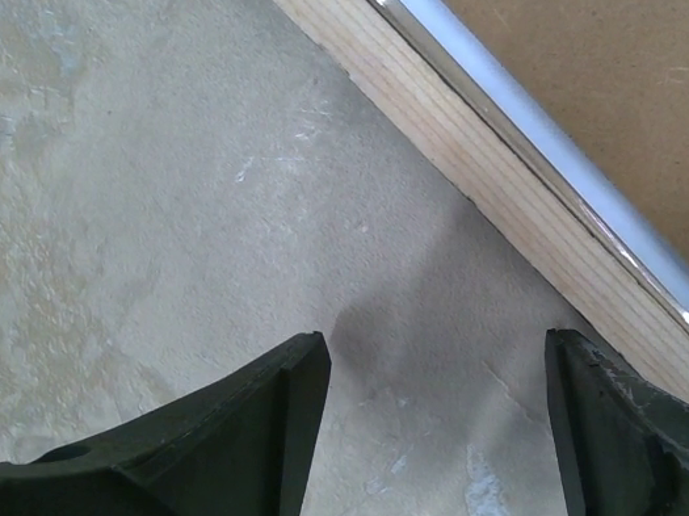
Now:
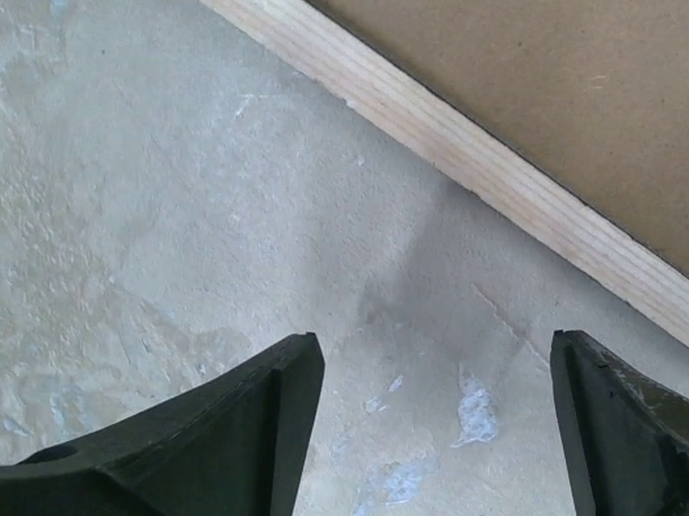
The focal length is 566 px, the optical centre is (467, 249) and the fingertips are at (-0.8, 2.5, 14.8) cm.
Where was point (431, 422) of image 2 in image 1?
[436, 508]
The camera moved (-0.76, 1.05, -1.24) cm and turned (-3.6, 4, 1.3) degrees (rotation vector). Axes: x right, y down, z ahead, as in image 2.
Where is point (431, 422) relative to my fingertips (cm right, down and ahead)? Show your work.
Match in image 1: (436, 508)
Lens distortion: small
Corrected for the turn = (436, 508) rotated by (3.6, -4, -1.3) degrees = (403, 469)
Disparity in y = 469 - 422 = 47 px
Pixels from centre = 469 - 249 = 220 px
Depth = (focal length * move down - pixels from centre * move ahead) / disparity = (566 * 1.05 - 220 * (-1.24)) / 47 = (594.3 - (-272.8)) / 47 = 867.1 / 47 = 18.4 cm
Right of the camera = (x - centre x) * depth / focal length = (431 - 467) * 18.4 / 566 = -1.2 cm
Down from the camera = (y - centre y) * depth / focal length = (422 - 249) * 18.4 / 566 = 5.6 cm
From the fingertips = (right, down, depth) - fingertips = (-1.2, 5.6, 18.4) - (-0.8, 2.5, 14.8) = (-0.4, 3.1, 3.6) cm
Between the fingers? no
